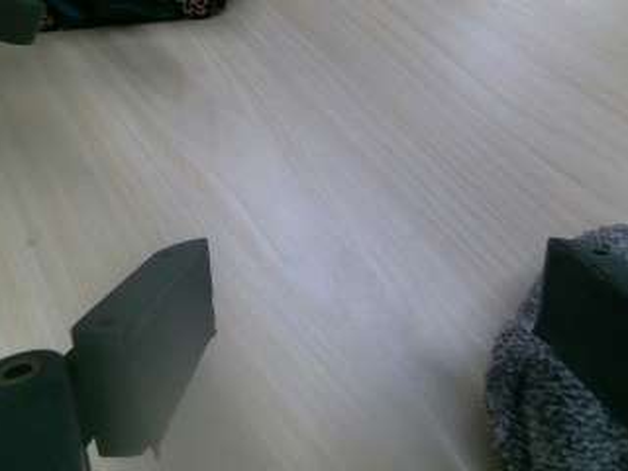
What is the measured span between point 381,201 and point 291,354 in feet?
0.25

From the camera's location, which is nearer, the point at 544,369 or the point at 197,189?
the point at 544,369

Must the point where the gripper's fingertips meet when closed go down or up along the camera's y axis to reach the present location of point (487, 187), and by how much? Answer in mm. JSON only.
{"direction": "up", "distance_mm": 30}

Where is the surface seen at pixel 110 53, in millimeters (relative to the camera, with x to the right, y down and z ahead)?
(-114, -102, 244)

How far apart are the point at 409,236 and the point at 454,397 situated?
0.212ft

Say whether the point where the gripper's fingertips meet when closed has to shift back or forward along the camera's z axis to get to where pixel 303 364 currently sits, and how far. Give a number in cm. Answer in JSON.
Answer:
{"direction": "forward", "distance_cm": 4.3}

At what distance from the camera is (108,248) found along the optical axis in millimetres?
184

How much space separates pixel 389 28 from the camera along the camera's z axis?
0.24 metres

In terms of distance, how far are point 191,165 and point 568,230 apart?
0.17 metres

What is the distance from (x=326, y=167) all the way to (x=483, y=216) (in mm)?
72

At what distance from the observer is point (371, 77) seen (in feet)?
0.73

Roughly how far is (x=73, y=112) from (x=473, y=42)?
216 mm

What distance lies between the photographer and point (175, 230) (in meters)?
0.19

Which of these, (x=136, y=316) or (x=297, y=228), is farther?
(x=297, y=228)

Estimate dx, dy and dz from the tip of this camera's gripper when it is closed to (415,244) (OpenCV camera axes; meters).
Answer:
(0.027, -0.005, 0.062)

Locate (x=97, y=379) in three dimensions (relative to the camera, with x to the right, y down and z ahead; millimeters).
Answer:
(-32, 22, 65)

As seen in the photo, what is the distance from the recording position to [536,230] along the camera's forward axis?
0.17 m

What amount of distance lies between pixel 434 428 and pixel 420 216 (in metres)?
0.08

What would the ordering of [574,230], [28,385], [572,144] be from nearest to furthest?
1. [28,385]
2. [574,230]
3. [572,144]

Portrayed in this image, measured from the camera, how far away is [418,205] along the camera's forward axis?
183 mm

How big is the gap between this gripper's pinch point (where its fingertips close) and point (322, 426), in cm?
6.7

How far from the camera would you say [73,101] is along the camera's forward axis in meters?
0.23

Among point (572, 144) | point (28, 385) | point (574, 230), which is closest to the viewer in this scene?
point (28, 385)

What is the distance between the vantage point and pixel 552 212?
0.18m

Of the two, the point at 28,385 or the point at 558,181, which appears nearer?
the point at 28,385

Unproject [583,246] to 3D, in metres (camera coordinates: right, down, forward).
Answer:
(0.057, 0.002, 0.086)

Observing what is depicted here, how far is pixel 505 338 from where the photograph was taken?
12.0 centimetres
